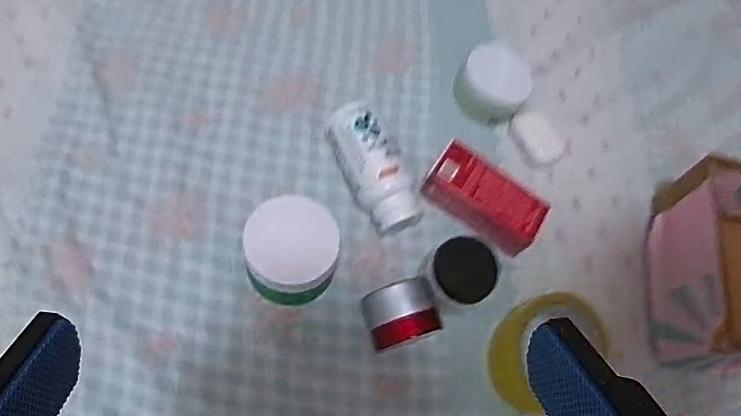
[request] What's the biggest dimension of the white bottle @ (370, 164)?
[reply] Approximately 11 cm.
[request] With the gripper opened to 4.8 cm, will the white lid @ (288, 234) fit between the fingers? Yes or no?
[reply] No.
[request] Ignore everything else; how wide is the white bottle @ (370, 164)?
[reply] Approximately 5 cm.
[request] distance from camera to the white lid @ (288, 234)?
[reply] Approximately 36 cm.
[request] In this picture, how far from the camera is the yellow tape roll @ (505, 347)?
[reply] Approximately 37 cm.
